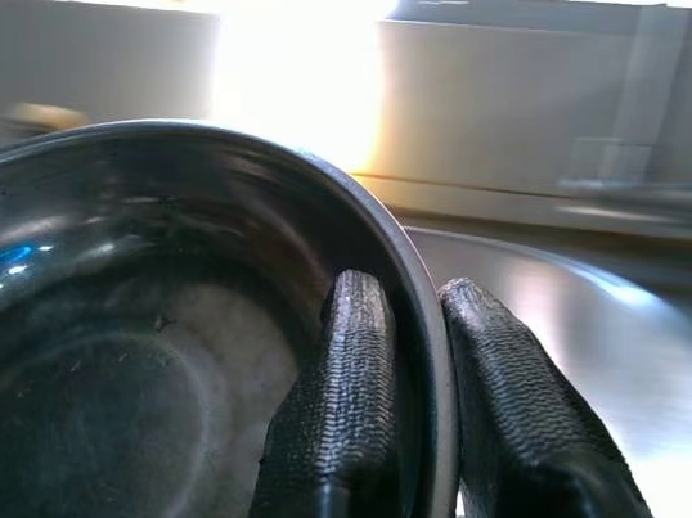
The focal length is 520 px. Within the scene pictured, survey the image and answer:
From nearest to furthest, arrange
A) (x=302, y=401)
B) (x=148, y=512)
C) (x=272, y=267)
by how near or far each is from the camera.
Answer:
(x=302, y=401)
(x=148, y=512)
(x=272, y=267)

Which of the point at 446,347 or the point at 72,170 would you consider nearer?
the point at 446,347

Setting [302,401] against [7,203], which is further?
[7,203]

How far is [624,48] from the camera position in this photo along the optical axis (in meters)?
0.455

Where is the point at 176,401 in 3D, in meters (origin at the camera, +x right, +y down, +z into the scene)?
(-0.043, 0.037, 0.136)

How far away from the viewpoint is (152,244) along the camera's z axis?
0.535ft

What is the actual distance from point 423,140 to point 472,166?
0.186 feet

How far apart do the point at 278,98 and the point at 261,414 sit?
1.563 ft

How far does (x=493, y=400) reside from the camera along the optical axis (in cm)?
6.6

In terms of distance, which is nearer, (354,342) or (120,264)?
(354,342)

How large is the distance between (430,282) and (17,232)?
13.1 cm

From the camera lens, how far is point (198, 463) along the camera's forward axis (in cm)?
12.6

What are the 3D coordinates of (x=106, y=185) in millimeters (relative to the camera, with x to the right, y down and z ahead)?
(-71, -22, 157)

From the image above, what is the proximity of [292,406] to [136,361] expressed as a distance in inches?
3.82

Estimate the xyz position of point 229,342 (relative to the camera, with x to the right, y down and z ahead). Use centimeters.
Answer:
(-3.2, 2.3, 14.4)

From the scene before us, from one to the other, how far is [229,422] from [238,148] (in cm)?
7.0

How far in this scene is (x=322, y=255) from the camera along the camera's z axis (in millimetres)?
131

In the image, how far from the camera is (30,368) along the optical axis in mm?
151

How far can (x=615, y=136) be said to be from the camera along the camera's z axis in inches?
18.85

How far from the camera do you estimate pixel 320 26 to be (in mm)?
520

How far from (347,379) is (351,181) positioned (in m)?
0.062

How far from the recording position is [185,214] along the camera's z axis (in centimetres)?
15.6

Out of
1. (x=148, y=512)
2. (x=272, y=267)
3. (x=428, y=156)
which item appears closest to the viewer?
(x=148, y=512)
